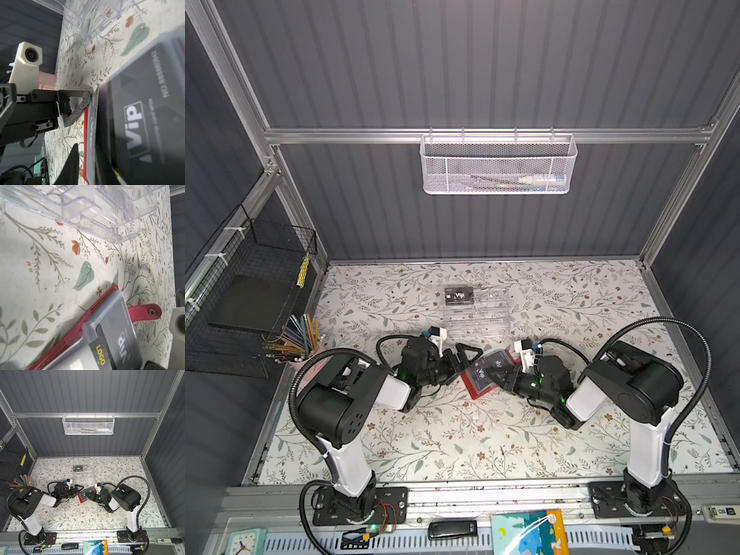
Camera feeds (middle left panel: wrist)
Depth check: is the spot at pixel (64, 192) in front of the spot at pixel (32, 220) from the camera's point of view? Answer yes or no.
No.
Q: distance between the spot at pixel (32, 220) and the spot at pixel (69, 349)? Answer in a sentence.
It's about 8.4 centimetres.
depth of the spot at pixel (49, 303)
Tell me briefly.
12.1 centimetres, roughly.
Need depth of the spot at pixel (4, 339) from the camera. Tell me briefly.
9.5 centimetres.
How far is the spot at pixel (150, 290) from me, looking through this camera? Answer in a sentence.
It's roughly 32.9 centimetres from the lens.
